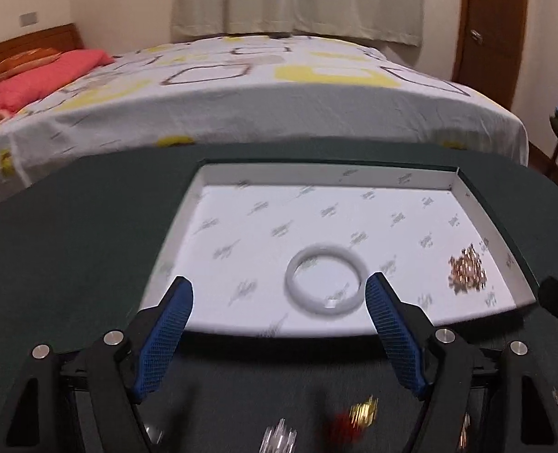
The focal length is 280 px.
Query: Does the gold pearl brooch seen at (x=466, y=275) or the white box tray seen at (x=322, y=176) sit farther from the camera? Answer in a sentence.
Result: Of the gold pearl brooch seen at (x=466, y=275) and the white box tray seen at (x=322, y=176), the more distant from the viewpoint is the white box tray.
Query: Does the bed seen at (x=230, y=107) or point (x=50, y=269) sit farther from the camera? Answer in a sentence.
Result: Of the bed seen at (x=230, y=107) and point (x=50, y=269), the more distant from the viewpoint is the bed seen at (x=230, y=107).
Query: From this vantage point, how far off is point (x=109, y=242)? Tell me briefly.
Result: The range from the camera to point (x=109, y=242) is 26.7 cm.
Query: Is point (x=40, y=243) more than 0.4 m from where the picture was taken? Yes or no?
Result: no
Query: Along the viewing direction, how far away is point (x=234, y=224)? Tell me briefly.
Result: Measured from the camera, point (x=234, y=224) is 28.2 cm away.
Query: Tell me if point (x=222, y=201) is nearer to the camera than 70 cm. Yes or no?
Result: yes
